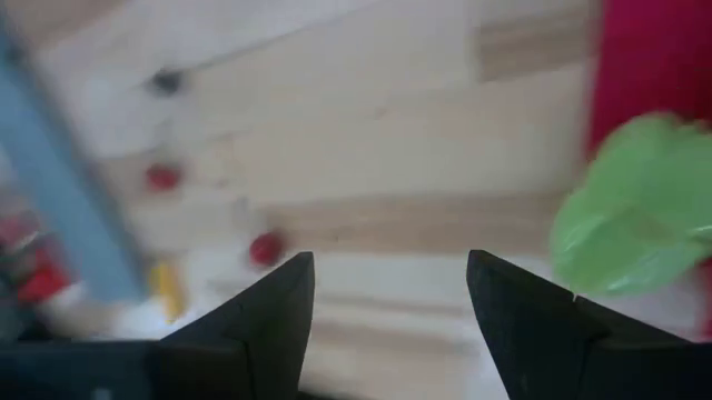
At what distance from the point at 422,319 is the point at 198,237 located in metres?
0.190

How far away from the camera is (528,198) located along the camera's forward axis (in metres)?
0.169

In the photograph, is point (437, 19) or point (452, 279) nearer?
point (437, 19)

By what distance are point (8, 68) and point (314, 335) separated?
326mm

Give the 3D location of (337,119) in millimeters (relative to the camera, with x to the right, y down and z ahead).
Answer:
(-10, -44, 194)

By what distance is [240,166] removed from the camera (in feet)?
0.787

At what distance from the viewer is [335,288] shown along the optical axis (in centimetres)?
25.3

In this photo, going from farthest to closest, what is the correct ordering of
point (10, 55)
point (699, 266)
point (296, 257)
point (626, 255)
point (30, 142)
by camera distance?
1. point (30, 142)
2. point (10, 55)
3. point (699, 266)
4. point (626, 255)
5. point (296, 257)

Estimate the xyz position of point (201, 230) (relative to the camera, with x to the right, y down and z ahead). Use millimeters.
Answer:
(-125, 24, 291)

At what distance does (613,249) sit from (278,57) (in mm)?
176

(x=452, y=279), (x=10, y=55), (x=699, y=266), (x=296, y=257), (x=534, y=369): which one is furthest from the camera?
(x=10, y=55)

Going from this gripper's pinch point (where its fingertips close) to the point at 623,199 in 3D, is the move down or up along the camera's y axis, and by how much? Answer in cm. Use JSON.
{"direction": "up", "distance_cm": 1.9}

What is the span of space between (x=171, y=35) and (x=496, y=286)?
0.230 m

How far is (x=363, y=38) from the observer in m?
0.169

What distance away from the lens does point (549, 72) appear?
0.473ft

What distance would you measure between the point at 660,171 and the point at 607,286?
0.052 m

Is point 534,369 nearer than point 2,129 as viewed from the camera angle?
Yes

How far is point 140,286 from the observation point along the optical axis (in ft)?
1.165

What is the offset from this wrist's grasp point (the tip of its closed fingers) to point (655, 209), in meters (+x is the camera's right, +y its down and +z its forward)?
(0.083, -0.016, 0.003)

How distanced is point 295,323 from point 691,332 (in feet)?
0.625

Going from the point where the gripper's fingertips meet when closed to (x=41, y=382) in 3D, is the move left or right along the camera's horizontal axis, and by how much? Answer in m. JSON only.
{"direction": "left", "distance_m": 0.042}

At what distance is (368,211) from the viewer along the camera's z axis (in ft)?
0.695

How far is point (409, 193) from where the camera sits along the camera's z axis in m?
0.195

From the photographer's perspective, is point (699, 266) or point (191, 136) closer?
point (699, 266)

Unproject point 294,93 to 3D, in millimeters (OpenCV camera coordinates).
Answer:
(-34, -59, 198)

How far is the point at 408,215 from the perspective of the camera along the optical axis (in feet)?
0.661

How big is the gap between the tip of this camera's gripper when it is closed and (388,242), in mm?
107
